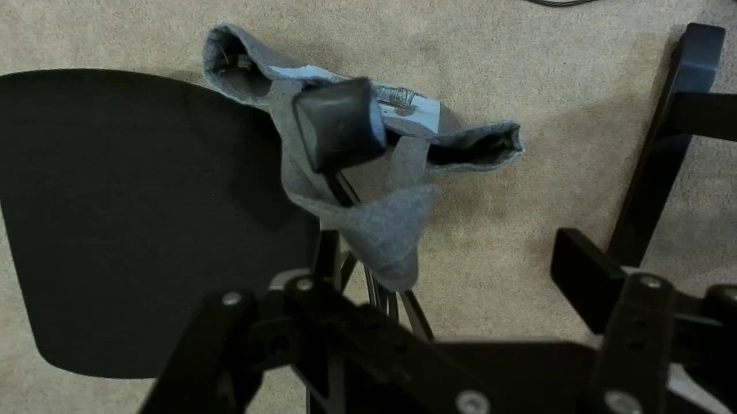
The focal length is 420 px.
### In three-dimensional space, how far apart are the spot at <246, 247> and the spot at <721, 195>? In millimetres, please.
1111 mm

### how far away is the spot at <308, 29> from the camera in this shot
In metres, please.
0.939 m

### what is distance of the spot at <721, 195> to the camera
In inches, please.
40.2 in

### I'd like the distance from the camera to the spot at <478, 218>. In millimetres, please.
1058 mm

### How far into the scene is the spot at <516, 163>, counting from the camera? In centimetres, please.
101.5 cm

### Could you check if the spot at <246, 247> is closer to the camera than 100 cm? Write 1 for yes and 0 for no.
1

